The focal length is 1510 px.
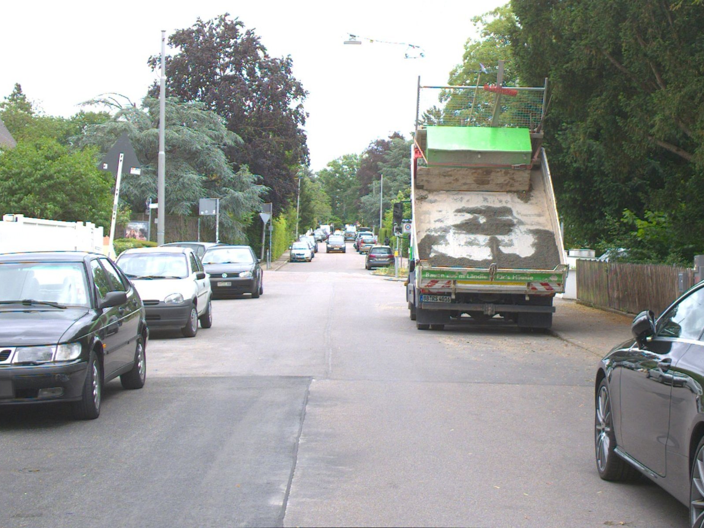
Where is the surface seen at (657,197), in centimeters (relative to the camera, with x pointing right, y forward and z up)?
(699, 3455, 151)

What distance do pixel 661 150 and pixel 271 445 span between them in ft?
60.4

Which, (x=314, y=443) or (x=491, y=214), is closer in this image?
(x=314, y=443)

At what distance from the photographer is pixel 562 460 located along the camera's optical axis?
1098 centimetres

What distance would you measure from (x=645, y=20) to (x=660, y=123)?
1.85m

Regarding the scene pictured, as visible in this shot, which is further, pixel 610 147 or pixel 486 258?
pixel 610 147

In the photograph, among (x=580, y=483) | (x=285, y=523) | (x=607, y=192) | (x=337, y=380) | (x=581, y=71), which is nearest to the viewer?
(x=285, y=523)

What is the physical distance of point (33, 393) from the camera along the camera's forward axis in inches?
476

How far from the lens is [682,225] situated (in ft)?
99.2

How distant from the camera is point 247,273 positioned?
39.4 metres

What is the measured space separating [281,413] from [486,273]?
11416 mm

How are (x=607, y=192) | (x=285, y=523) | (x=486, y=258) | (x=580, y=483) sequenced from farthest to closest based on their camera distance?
(x=607, y=192), (x=486, y=258), (x=580, y=483), (x=285, y=523)

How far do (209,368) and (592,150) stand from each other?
11.0 meters

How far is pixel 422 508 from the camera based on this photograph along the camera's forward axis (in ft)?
29.2

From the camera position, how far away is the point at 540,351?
21386mm

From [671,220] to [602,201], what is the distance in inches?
119

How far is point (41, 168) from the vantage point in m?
37.5

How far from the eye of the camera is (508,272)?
79.8 ft

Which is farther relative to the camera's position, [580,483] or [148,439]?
[148,439]

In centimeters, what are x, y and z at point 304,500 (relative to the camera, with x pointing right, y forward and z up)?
(-28, 910, -142)

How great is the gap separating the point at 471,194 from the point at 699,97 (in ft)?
16.6

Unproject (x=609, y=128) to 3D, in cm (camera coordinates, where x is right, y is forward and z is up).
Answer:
(553, 3242, 290)

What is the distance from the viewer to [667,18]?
24.2 metres
